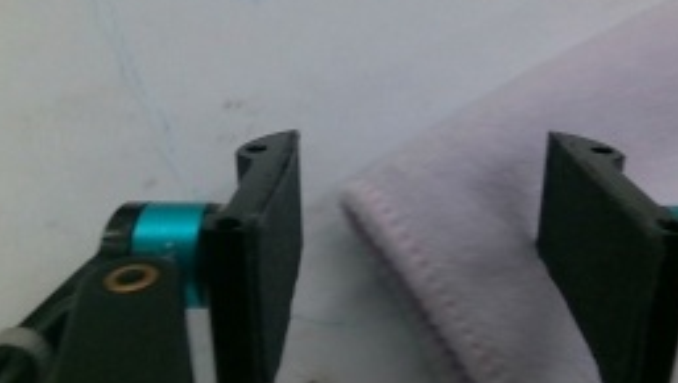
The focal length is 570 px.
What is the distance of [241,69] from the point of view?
0.143 meters

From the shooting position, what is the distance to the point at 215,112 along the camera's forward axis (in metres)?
0.138

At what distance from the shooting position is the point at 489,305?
118 millimetres

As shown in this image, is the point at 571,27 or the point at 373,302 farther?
the point at 571,27

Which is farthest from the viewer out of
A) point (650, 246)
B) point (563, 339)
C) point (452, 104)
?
point (452, 104)

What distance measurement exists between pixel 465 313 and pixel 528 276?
0.052ft

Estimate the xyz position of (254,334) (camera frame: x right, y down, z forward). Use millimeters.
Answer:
(-11, 18, 75)

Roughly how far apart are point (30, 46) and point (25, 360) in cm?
10.7

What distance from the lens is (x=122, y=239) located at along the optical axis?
0.263 ft

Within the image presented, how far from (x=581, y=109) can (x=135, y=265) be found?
10.7 centimetres

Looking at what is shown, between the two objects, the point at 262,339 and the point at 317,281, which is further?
the point at 317,281

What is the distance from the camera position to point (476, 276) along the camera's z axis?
12.1 cm

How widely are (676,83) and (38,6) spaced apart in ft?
0.549

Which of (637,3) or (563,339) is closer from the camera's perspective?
(563,339)

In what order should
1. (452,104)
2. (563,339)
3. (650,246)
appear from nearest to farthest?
(650,246) → (563,339) → (452,104)

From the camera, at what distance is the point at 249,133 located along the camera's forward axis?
135 mm

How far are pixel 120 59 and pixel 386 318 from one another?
9.1 cm

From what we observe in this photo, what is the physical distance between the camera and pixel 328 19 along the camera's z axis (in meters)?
0.149

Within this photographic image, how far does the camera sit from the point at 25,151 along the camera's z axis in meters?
0.134

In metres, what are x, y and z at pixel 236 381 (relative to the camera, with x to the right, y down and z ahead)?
(-0.013, 0.025, 0.077)

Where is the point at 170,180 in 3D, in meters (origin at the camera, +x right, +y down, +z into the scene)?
(-0.038, -0.003, 0.131)

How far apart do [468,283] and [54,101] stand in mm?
106

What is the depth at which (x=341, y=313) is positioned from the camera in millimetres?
118
